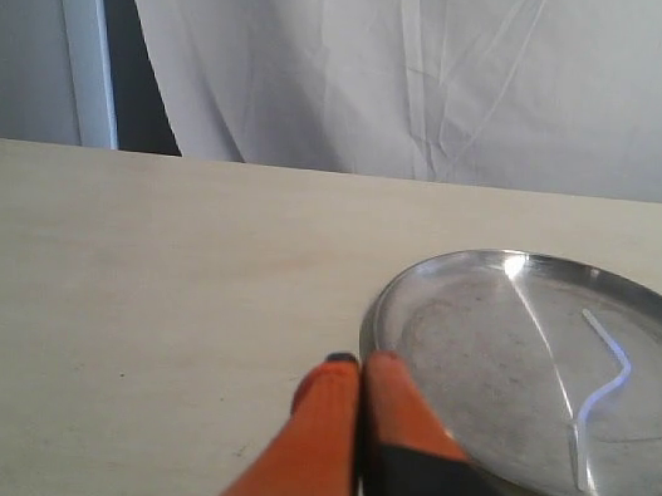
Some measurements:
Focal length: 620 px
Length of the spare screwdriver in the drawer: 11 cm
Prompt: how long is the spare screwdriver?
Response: 11 cm

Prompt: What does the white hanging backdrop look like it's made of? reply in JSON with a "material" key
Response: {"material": "fabric"}

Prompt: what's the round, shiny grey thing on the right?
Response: It's a round metal tray or plate.

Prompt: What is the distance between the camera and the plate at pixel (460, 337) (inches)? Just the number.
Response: 17.5

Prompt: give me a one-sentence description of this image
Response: An orange and black gripper reaches over a pale tabletop toward a round metal tray with a thin bent bluish-white item on it, with a white sheet hanging behind.

